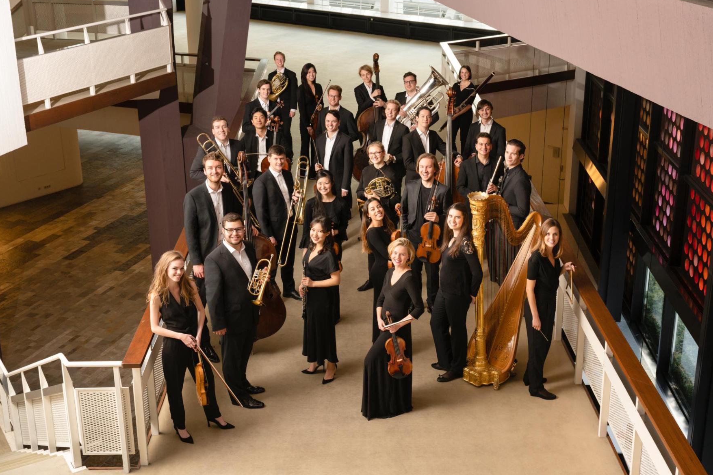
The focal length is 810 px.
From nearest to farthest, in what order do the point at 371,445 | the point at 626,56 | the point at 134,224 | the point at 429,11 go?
the point at 626,56, the point at 371,445, the point at 134,224, the point at 429,11

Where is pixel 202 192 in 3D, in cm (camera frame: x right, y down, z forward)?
(-132, -39, 697)

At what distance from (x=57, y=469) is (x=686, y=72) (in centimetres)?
521

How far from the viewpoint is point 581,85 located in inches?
596

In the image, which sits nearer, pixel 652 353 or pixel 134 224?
pixel 652 353

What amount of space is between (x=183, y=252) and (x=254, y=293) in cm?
146

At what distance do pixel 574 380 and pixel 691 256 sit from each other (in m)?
3.04

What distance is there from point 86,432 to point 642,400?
3899 mm

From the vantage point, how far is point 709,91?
2.48m

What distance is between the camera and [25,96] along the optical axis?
9.26 m

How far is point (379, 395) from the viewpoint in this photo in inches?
249

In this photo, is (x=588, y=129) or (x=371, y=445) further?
(x=588, y=129)

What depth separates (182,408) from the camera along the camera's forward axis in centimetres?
605

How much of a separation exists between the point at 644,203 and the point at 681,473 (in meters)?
6.17

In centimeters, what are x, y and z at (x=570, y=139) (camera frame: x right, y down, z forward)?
(419, -192, 1574)

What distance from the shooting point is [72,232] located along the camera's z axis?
697 inches

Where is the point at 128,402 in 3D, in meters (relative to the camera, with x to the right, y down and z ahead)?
(-1.64, 1.19, 5.85)

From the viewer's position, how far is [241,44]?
11.7 m

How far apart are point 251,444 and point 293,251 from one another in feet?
8.21

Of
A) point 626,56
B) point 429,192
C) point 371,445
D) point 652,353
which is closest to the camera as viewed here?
point 626,56

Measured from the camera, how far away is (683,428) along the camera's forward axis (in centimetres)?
961

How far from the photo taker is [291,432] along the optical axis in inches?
247
